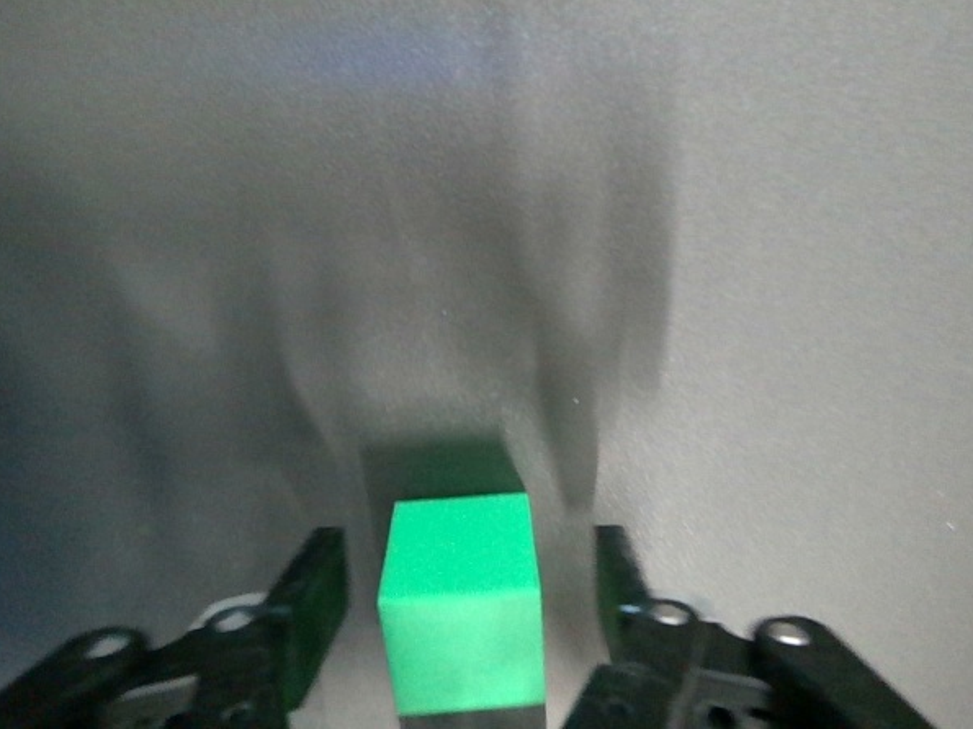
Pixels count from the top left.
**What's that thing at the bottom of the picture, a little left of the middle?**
A green block

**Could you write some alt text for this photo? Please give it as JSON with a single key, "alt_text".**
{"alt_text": "A plain green block on a grey surface, sitting between the two black fingers of a robot gripper."}

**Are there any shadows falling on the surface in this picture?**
Yes, several soft, dark shadows fall across the surface.

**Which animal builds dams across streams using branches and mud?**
The beaver

